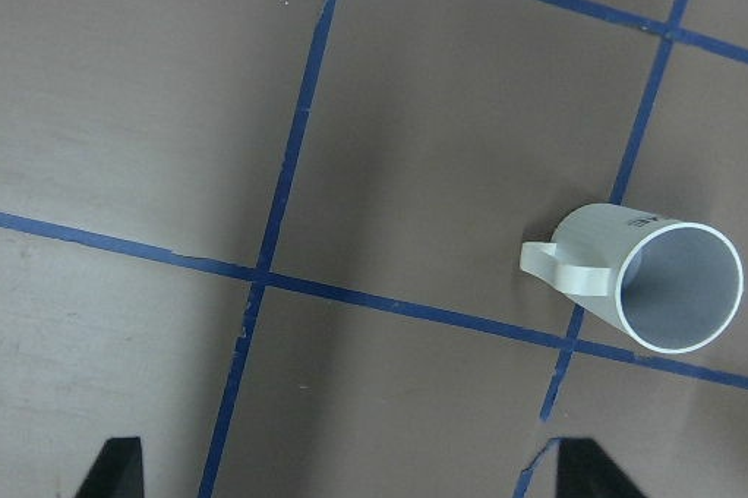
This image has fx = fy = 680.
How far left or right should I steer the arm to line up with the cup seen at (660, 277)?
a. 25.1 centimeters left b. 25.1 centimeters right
b.
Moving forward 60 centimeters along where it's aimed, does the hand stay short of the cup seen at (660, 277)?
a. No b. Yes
a.
